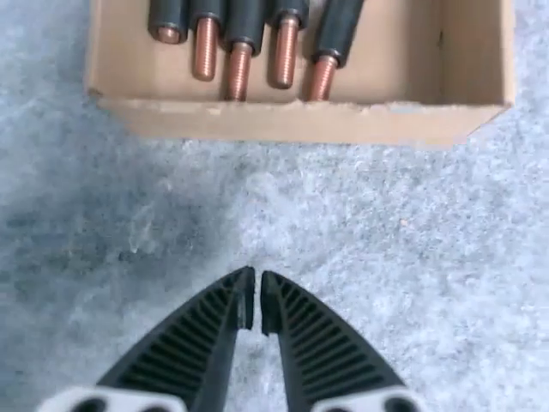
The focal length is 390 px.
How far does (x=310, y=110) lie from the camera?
139 millimetres

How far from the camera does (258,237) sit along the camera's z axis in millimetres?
181

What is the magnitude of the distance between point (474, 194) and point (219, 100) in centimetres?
13.1

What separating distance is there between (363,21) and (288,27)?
43mm

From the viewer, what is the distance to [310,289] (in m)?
0.178

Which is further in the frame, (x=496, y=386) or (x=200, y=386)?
(x=496, y=386)

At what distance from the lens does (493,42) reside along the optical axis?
14.7 centimetres

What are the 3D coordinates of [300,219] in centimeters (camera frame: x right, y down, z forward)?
(0.7, 0.6, 18.3)

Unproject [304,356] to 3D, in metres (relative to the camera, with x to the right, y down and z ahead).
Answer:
(0.004, 0.035, 0.090)

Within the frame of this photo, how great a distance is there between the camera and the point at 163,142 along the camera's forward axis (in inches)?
7.36

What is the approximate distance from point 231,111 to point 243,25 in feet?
0.168

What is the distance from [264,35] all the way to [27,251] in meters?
0.152

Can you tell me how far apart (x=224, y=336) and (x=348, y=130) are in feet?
0.327

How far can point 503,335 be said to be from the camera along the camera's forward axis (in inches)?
6.95

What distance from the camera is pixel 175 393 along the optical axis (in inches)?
3.06

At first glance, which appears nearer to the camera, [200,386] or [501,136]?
[200,386]

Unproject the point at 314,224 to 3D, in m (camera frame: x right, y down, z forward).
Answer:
(0.014, 0.009, 0.183)

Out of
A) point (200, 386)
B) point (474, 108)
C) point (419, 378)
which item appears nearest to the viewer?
point (200, 386)

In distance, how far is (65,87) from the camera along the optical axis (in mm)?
190

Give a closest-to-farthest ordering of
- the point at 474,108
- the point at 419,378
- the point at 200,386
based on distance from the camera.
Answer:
the point at 200,386, the point at 474,108, the point at 419,378

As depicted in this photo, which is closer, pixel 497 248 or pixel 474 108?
pixel 474 108

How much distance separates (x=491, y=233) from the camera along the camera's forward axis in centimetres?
18.4
